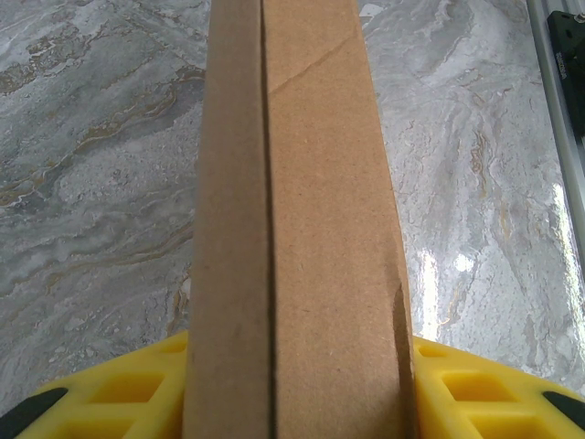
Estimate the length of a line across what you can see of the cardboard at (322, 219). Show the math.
Physical span ≈ 4.1 cm
Edges: (196, 219), (397, 219)
Span in the image = 397 - 196 = 201 px
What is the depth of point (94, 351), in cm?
21.4
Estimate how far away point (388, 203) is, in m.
0.075
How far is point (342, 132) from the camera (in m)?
0.079
